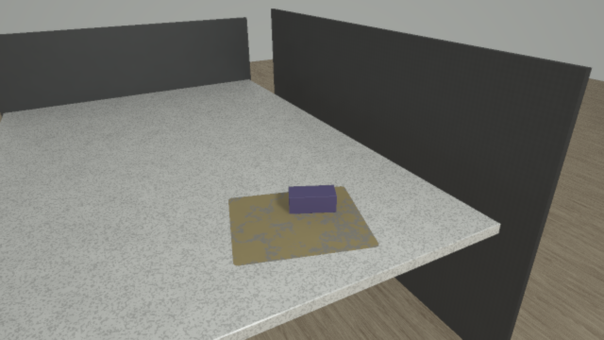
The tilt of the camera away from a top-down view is 64°.
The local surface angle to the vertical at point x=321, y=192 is 89°.
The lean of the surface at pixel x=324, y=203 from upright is 0°.
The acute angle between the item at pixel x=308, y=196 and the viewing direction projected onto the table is 87°.
